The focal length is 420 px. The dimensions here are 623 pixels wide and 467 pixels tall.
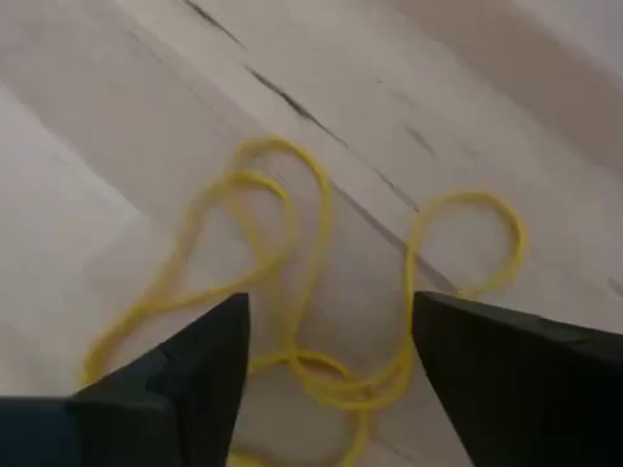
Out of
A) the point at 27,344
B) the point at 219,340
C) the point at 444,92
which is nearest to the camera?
the point at 219,340

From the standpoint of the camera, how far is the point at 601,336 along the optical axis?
0.065 meters

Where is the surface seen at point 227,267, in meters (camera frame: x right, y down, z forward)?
(-0.024, 0.010, 0.118)

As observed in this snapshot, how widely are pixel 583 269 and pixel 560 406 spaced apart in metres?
0.076

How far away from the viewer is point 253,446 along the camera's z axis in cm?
10.9

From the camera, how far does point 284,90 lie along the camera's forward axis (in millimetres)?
130

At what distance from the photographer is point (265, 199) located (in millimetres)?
122

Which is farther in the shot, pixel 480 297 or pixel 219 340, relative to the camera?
pixel 480 297

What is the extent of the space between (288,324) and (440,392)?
0.137 feet

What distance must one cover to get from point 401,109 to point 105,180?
0.092 m

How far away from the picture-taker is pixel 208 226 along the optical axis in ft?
0.393

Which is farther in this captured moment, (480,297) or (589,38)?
(589,38)

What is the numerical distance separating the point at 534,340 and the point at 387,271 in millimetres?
55

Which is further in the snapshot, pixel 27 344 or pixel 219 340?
pixel 27 344

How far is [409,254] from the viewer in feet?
0.400

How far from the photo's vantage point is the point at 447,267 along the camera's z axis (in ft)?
0.400

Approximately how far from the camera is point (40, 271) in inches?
4.49

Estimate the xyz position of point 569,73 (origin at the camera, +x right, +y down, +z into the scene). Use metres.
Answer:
(0.082, -0.051, 0.138)

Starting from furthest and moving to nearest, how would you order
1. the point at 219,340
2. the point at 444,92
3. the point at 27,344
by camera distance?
the point at 444,92 > the point at 27,344 > the point at 219,340

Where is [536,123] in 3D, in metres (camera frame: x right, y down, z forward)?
(0.070, -0.034, 0.133)

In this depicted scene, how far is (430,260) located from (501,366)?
50 mm

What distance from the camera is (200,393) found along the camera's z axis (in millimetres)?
65

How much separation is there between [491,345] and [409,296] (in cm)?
4.2
